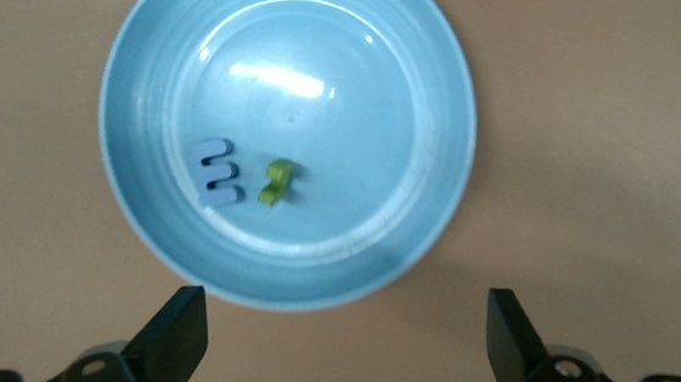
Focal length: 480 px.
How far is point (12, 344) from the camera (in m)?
0.293
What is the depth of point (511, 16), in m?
0.261
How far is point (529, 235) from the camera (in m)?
0.268
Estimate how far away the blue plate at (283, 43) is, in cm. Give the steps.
Actual size ≈ 19.6 cm
Edge pixels: (100, 119), (475, 119)
Size in the image = 475 − 100 = 375 px
Distance = focal length × actual size ÷ size in the image = 480 × 19.6 ÷ 375 = 25.1 cm
